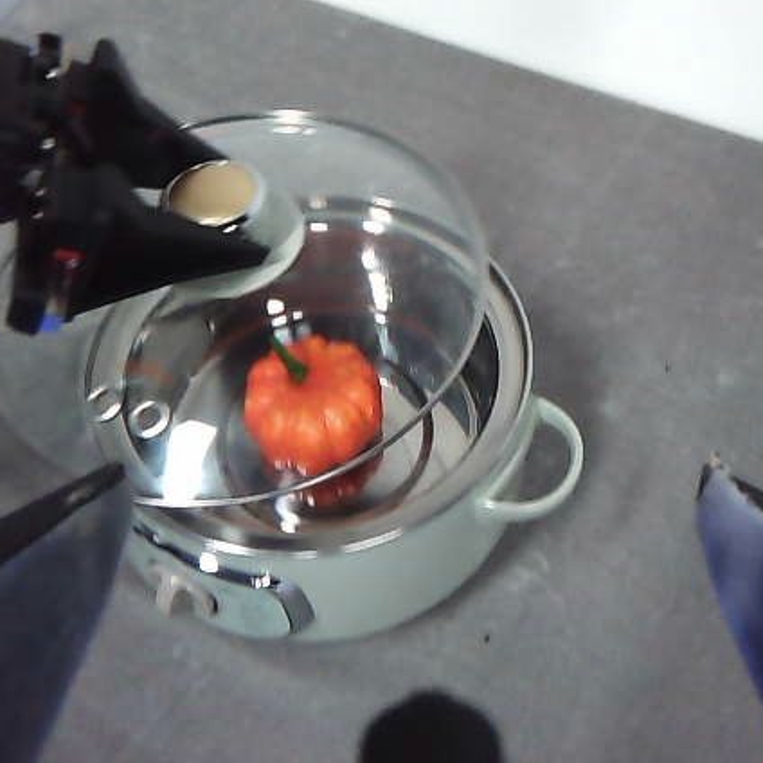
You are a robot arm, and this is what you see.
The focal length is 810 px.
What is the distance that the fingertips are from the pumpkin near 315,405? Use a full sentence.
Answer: The distance separating the pumpkin near 315,405 from the fingertips is 32.0 cm.
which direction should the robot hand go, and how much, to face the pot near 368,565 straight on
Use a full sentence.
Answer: Lining the jaws up with the pot near 368,565 requires a translation of 2.3 cm left and 17.0 cm down.
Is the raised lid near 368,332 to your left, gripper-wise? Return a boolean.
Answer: true
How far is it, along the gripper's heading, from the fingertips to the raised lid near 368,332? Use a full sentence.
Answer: Along where the gripper points, the separation between its tips and the raised lid near 368,332 is 37.8 cm.
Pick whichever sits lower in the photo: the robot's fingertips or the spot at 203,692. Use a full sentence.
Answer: In the photo, the spot at 203,692 appears lower than the robot's fingertips.
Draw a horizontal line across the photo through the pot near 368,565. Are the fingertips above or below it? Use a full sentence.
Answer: In the photo, the fingertips are above the pot near 368,565.
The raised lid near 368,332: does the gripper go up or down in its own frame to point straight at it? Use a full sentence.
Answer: To aim directly at the raised lid near 368,332, the end effector must shift, in its own frame, down.
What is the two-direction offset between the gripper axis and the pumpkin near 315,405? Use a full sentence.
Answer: The alignment correction needed for the pumpkin near 315,405 in gripper coordinates is 5.5 cm left and 13.0 cm down.
